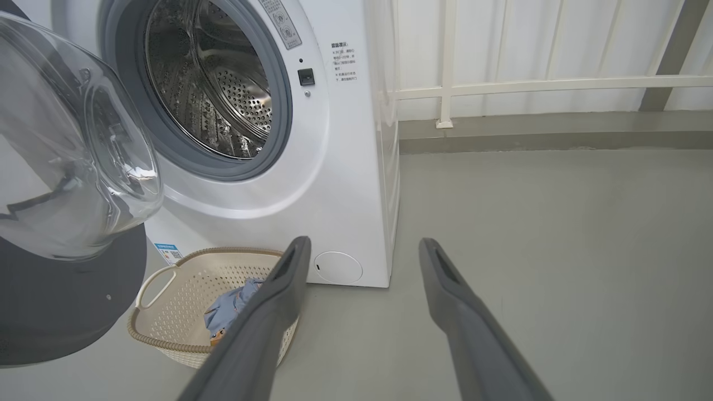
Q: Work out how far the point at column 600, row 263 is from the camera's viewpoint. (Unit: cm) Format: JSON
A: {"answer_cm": 58.5}
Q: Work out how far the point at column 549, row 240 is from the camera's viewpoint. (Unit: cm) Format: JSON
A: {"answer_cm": 66.2}
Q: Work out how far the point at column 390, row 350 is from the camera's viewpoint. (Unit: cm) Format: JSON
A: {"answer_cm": 49.8}
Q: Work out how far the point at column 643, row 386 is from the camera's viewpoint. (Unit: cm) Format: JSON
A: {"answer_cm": 38.7}
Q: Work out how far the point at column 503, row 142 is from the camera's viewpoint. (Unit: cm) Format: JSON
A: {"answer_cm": 105.7}
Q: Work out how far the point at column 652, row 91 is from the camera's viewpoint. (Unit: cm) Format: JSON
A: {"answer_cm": 103.0}
